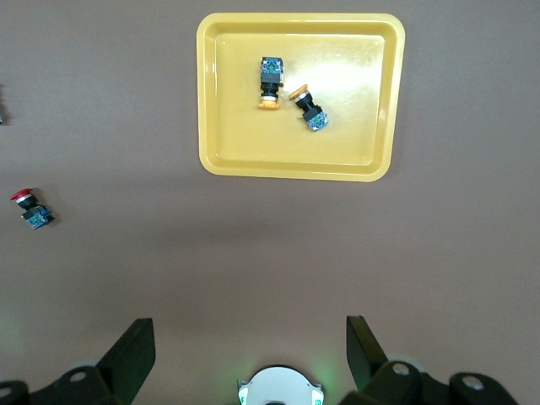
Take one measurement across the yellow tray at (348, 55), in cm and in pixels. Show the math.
Physical span ≈ 33.0 cm
Edge pixels: (198, 97), (396, 97)
Span in the image = 396 - 198 = 198 px
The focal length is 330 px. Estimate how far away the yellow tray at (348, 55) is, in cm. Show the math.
Depth = focal length × physical span / span in the image = 330 × 33.0 / 198 = 55.0 cm
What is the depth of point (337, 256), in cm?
63.1
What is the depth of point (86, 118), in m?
0.612
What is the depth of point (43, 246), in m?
0.694
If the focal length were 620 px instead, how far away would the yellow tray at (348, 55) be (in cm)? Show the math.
Depth = focal length × physical span / span in the image = 620 × 33.0 / 198 = 103.3 cm
